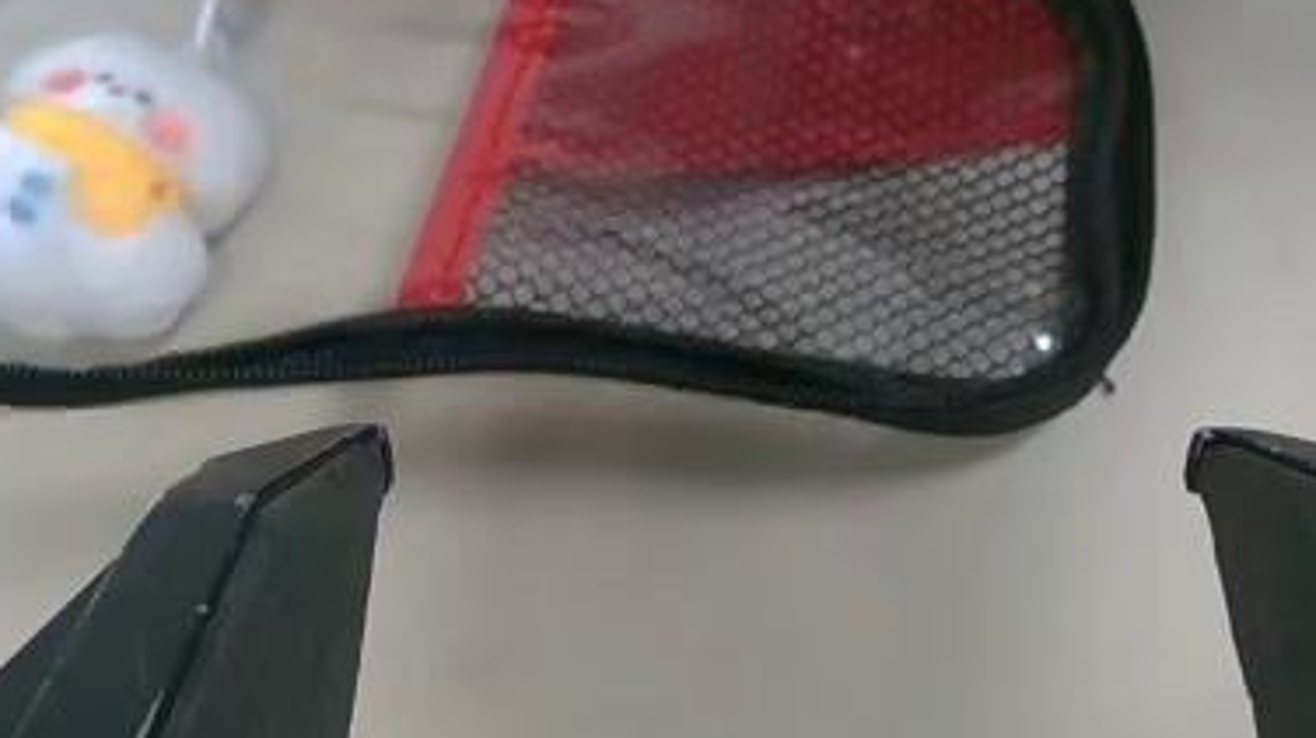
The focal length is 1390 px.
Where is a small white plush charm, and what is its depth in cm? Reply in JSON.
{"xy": [78, 208], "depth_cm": 21.2}
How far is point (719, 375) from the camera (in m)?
0.186
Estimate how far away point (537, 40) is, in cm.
25.3
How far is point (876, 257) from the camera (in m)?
0.211
